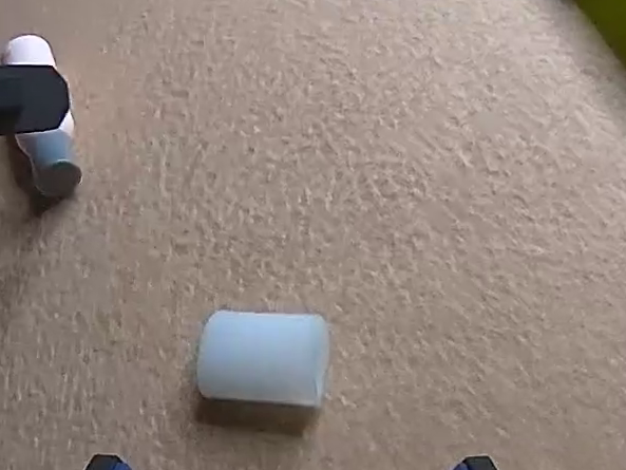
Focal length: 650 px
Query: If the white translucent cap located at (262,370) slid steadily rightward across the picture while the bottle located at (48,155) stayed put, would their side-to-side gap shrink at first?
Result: No.
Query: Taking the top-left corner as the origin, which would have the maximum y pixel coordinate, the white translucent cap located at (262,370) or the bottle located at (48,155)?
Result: The white translucent cap.
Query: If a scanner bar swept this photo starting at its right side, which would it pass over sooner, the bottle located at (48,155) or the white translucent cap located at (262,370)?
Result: The white translucent cap.
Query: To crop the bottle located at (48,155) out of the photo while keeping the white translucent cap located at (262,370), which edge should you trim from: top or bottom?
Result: Top.
